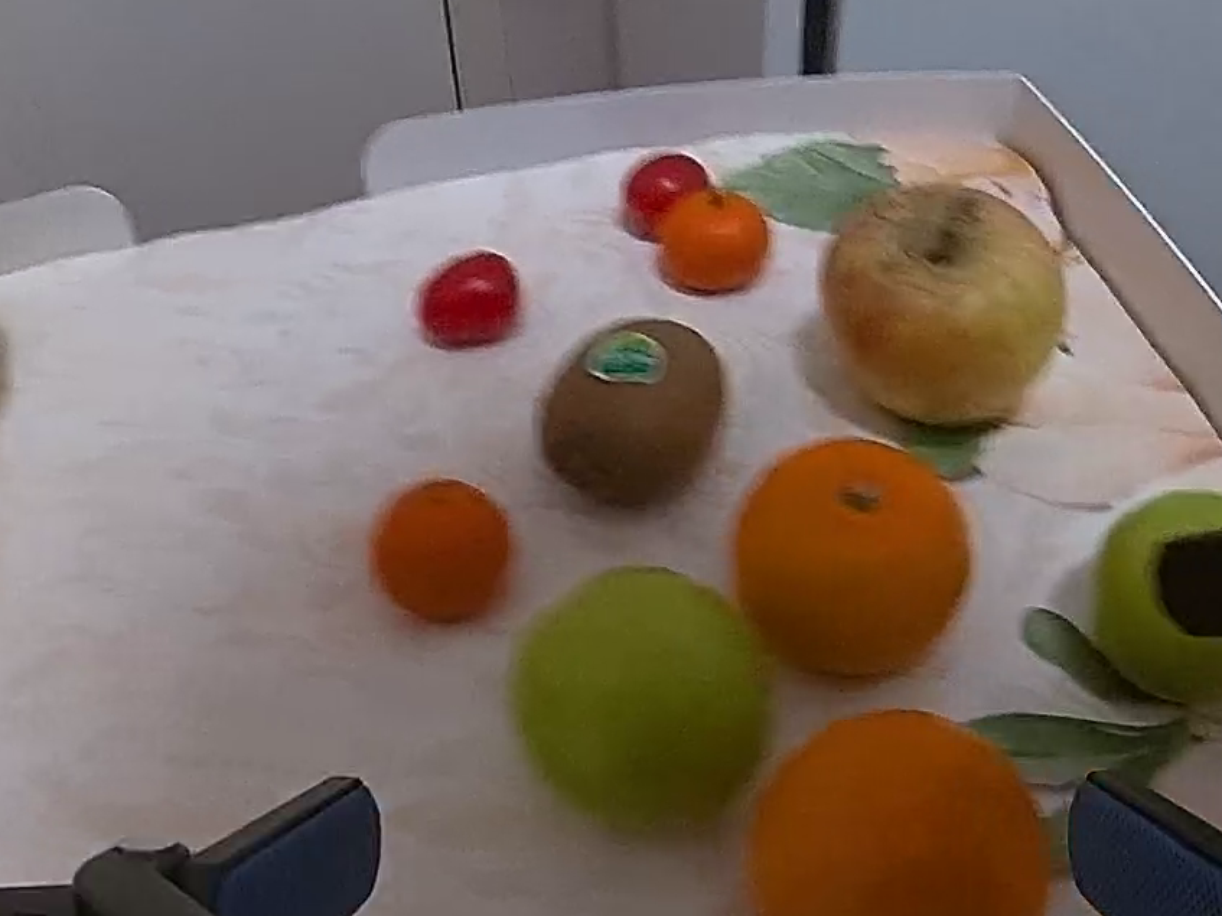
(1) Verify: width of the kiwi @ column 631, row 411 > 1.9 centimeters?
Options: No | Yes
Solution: Yes
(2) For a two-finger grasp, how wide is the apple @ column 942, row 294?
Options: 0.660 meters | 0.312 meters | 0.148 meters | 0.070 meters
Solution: 0.070 meters
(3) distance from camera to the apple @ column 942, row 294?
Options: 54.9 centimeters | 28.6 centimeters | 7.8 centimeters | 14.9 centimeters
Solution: 28.6 centimeters
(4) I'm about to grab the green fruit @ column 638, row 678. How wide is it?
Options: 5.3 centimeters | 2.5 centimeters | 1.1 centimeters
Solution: 5.3 centimeters
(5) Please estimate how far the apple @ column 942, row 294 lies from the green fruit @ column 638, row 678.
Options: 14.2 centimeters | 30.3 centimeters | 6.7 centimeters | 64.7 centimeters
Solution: 14.2 centimeters
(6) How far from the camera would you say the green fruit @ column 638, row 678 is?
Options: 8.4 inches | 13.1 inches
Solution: 8.4 inches
